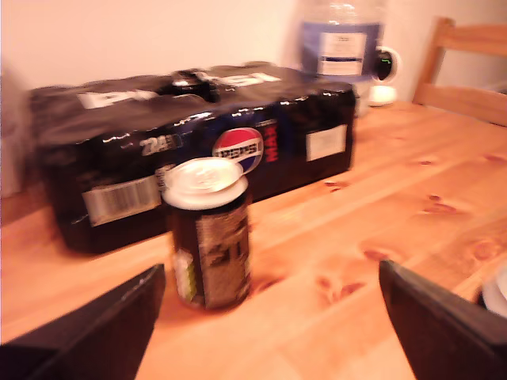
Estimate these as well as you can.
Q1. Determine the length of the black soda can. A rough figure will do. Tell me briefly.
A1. It comes to about 12 centimetres.

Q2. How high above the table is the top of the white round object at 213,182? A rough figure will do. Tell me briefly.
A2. Its top is 12 centimetres up.

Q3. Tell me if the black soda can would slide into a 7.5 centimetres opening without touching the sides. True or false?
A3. true

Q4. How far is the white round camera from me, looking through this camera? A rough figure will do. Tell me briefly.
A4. Roughly 76 centimetres from the viewpoint.

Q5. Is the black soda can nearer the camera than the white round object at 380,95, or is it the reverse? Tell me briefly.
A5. The black soda can, I think.

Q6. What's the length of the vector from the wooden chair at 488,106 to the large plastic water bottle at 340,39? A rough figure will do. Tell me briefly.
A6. I'd say 38 centimetres.

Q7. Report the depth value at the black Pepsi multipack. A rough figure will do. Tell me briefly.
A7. 34 centimetres, roughly.

